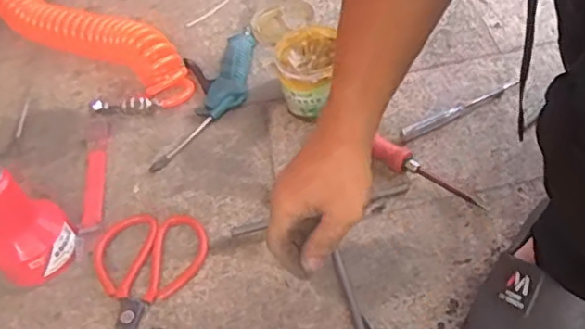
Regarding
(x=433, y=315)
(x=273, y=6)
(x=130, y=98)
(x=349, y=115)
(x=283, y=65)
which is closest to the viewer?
(x=349, y=115)

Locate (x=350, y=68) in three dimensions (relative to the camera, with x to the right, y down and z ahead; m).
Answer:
(0.040, -0.066, 0.418)

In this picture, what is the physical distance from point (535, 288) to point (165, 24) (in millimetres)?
634

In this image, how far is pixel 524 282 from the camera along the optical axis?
0.444 meters

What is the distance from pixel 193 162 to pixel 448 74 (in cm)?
31.5

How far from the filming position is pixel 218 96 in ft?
2.388

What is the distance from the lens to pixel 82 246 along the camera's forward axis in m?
0.624

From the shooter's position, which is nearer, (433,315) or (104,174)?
(433,315)

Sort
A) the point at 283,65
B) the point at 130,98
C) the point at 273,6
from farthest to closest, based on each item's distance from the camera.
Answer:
1. the point at 273,6
2. the point at 130,98
3. the point at 283,65

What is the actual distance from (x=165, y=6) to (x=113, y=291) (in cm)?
48.0

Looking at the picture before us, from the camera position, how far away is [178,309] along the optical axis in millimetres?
562

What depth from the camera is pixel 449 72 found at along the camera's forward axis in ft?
2.355

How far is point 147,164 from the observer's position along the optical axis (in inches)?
27.60

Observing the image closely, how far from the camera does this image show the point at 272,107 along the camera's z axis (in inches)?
28.58

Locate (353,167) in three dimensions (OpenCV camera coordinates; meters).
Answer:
(0.044, 0.002, 0.436)

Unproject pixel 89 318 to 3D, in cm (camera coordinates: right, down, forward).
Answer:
(-18.8, 14.4, 57.3)

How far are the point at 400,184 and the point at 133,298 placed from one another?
0.281m

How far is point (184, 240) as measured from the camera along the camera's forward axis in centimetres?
61.5

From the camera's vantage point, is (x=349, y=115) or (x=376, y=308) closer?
(x=349, y=115)

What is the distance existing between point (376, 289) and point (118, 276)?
25.4cm

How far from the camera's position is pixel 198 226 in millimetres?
624

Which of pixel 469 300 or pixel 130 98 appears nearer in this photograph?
pixel 469 300

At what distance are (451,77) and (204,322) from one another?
1.310 ft
